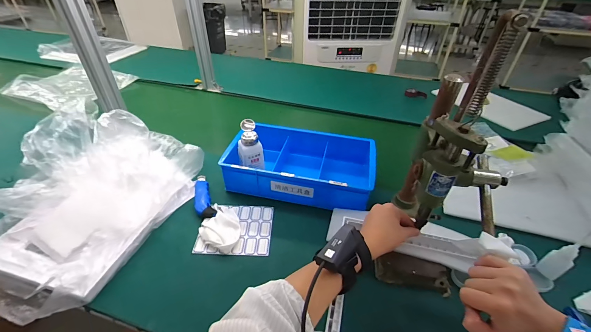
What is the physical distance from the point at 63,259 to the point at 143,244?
0.139m

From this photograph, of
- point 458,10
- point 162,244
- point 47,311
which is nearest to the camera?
point 47,311

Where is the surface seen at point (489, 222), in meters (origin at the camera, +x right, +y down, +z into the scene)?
(0.291, 0.085, 0.416)

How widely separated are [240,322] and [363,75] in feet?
4.869

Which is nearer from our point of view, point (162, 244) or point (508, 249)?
point (508, 249)

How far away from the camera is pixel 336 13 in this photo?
134.0 cm

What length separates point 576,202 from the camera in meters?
0.603

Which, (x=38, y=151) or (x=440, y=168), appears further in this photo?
(x=38, y=151)

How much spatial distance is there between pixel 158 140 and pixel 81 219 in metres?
0.277

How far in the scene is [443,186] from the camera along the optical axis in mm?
427

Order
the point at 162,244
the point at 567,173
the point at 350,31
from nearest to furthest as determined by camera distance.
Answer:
the point at 162,244, the point at 567,173, the point at 350,31

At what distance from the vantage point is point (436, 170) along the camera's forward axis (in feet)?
1.376

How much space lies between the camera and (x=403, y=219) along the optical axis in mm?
491

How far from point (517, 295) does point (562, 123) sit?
615mm

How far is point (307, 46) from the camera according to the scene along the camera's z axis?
1403 millimetres

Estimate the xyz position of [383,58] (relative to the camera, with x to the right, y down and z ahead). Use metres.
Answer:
(0.448, -0.548, 1.407)

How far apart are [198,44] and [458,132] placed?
0.937 metres

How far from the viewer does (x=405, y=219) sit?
49.6cm

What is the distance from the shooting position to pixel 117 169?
599 mm

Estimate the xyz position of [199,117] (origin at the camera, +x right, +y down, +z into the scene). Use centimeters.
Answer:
(-39.9, -20.2, 115.4)

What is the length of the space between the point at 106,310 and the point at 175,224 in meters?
0.187

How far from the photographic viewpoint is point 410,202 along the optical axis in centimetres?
59.2

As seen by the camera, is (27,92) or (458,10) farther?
(458,10)
